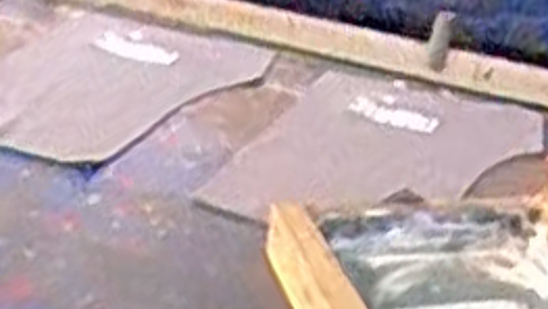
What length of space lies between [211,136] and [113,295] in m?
0.24

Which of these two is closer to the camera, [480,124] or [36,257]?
[36,257]

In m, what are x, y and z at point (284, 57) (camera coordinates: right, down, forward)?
(0.011, -0.102, 1.360)

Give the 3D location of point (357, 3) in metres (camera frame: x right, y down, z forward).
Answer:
(0.133, -0.241, 2.055)

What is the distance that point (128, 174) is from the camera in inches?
42.48

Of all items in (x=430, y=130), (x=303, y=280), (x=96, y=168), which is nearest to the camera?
(x=303, y=280)

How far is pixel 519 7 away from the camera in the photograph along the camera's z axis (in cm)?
200.6

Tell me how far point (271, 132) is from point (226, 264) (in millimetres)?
213

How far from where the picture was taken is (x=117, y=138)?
1135mm

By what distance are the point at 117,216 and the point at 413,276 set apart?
9.30 inches

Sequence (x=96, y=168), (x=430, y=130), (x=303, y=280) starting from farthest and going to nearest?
1. (x=430, y=130)
2. (x=96, y=168)
3. (x=303, y=280)

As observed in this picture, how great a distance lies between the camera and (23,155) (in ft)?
3.56

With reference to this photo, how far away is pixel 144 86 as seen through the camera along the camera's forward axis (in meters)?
1.23

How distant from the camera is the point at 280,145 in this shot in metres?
1.12

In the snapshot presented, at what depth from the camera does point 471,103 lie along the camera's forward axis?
1.30 m

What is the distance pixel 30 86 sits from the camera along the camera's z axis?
46.94 inches

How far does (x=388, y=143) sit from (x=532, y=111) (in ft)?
0.65

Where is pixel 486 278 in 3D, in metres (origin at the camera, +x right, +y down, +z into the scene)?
(0.165, 0.096, 1.012)

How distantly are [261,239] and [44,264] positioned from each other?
16.5cm

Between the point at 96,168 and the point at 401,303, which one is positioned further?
the point at 96,168

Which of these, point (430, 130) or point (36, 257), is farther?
point (430, 130)

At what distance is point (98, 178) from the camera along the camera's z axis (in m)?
1.07

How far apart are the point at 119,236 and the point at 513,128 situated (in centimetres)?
44.1
